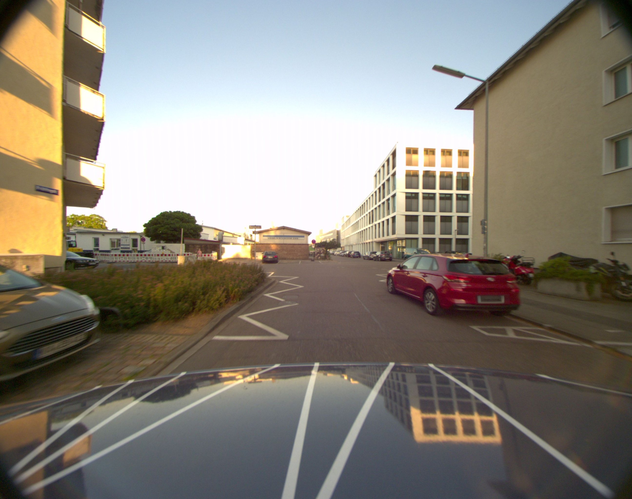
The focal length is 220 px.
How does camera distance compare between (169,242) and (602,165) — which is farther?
(169,242)

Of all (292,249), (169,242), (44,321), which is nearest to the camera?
(44,321)

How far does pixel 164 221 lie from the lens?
1193 inches

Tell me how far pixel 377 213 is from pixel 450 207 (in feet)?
43.3

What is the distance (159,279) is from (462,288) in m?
7.68

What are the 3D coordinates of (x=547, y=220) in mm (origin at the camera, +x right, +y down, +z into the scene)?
(11243, -1519, 10836)

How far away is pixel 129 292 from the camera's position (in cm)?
492

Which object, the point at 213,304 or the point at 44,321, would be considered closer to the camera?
the point at 44,321

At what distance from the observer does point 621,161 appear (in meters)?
8.71

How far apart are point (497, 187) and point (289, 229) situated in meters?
23.6

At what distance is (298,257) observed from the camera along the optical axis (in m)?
32.0

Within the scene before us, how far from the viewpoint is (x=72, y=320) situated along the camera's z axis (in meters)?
2.92

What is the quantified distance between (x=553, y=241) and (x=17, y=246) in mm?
20629

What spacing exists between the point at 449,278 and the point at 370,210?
47041 millimetres

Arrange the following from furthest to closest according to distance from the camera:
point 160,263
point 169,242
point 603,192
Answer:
point 169,242, point 160,263, point 603,192

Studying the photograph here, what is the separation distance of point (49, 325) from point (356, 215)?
70.9 meters

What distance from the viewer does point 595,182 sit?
909cm

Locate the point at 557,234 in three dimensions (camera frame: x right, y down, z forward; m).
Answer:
(11.26, -0.84, 10.43)

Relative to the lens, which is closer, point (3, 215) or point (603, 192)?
point (3, 215)

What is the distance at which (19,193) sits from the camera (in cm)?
667

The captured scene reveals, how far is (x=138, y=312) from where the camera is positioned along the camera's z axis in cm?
422

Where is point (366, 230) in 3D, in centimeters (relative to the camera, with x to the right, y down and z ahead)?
(1208, -518, 5455)

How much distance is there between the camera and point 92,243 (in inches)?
1378
